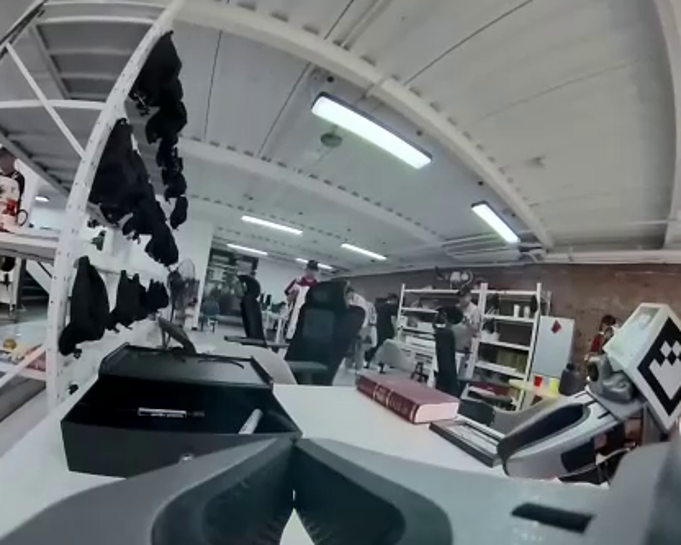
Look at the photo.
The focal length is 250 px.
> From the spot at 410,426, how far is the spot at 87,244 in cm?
91.1 cm
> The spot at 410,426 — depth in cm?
42.6 cm
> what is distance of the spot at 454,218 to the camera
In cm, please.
407.3 cm
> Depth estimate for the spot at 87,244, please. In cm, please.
46.4 cm
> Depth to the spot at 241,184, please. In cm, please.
362.1 cm
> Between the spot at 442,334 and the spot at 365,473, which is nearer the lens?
the spot at 365,473
